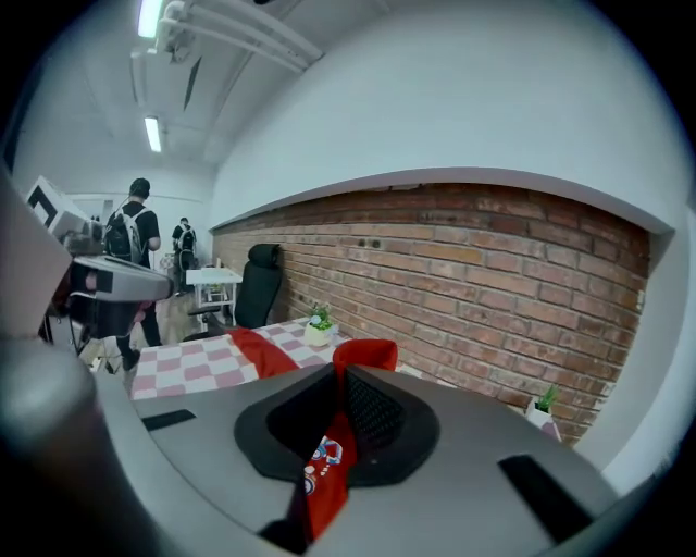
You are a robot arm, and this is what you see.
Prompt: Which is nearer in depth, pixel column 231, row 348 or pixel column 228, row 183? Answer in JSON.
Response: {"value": "pixel column 231, row 348"}

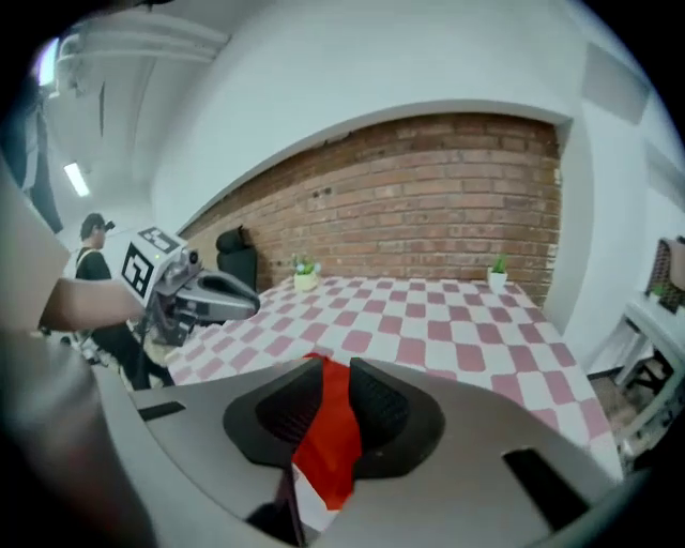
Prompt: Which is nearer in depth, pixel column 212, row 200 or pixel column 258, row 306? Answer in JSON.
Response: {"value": "pixel column 258, row 306"}

